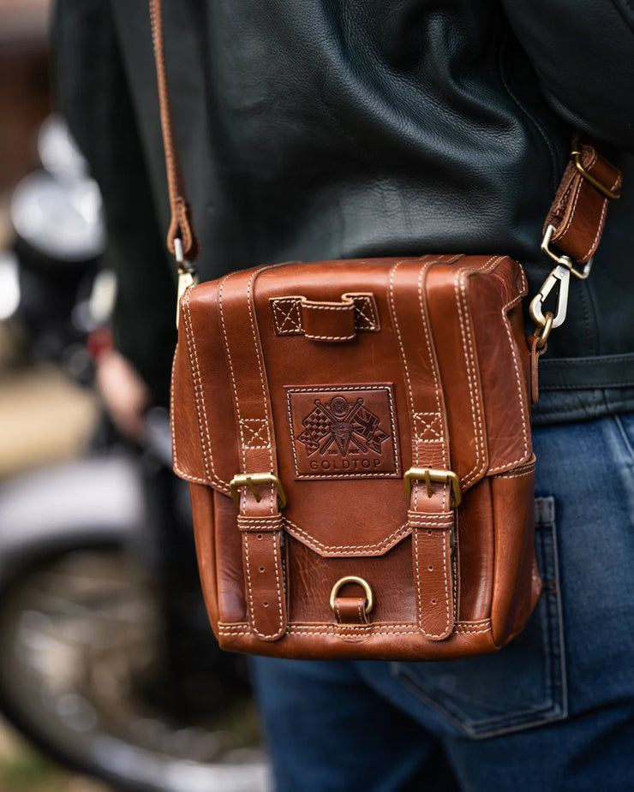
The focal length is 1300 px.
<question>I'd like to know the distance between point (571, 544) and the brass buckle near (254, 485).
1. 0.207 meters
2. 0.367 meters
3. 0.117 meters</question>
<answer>1. 0.207 meters</answer>
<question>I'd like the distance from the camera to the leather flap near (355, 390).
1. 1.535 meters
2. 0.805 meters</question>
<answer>2. 0.805 meters</answer>
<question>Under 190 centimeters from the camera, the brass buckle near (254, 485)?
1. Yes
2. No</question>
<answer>1. Yes</answer>
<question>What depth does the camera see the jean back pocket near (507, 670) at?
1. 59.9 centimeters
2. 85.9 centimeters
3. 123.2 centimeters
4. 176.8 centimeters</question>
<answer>2. 85.9 centimeters</answer>
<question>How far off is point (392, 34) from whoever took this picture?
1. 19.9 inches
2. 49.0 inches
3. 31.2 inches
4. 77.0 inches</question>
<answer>3. 31.2 inches</answer>
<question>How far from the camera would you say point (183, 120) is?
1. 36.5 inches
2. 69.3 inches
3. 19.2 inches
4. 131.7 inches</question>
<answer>1. 36.5 inches</answer>
